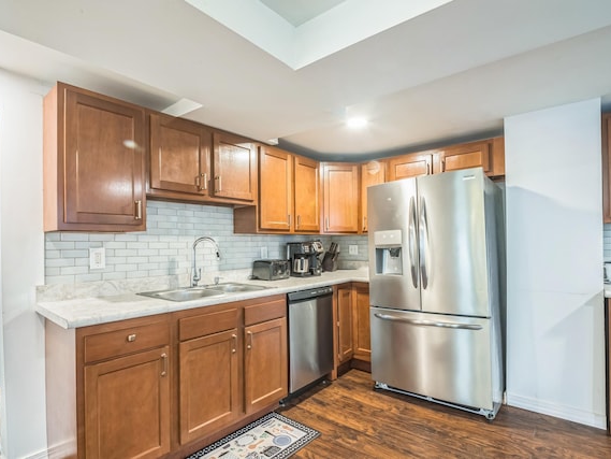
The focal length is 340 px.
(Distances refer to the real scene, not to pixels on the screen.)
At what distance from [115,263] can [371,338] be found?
2.12 metres

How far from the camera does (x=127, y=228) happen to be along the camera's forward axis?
6.78 feet

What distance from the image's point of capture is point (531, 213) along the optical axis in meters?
2.66

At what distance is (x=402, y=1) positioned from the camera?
4.49 ft

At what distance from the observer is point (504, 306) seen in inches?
110

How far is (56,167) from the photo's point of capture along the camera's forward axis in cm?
183

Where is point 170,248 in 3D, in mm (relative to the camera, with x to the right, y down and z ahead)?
(-1045, 149, 2589)

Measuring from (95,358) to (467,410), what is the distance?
251 centimetres

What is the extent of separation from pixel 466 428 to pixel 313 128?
2471mm

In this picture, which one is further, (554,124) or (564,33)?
(554,124)

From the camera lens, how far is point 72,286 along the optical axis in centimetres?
207

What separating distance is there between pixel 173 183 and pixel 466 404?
2.60 m

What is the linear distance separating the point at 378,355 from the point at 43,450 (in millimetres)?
2366

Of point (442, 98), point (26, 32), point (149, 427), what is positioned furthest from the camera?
point (442, 98)

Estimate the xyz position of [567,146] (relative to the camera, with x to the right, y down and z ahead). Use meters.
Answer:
(1.92, -0.61, 2.54)

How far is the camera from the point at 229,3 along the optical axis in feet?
4.57

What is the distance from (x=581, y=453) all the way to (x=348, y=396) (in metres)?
1.50

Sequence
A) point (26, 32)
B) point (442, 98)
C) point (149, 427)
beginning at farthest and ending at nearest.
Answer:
point (442, 98), point (149, 427), point (26, 32)

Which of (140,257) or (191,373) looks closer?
(191,373)

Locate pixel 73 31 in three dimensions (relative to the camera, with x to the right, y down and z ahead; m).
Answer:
(-0.96, -0.82, 1.38)

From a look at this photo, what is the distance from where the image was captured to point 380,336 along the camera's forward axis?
9.46 feet

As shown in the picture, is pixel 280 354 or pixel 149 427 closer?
pixel 149 427

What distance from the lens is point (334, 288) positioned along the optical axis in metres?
3.13
